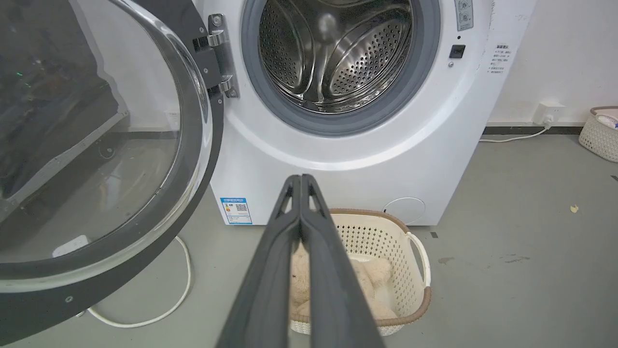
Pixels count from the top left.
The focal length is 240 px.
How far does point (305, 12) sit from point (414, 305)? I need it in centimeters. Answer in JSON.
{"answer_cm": 77.2}

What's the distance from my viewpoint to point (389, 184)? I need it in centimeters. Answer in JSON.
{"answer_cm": 56.1}

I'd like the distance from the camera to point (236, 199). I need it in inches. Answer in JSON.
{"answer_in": 24.1}

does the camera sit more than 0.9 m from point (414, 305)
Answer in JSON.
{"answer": false}

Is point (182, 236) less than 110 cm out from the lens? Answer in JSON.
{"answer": true}

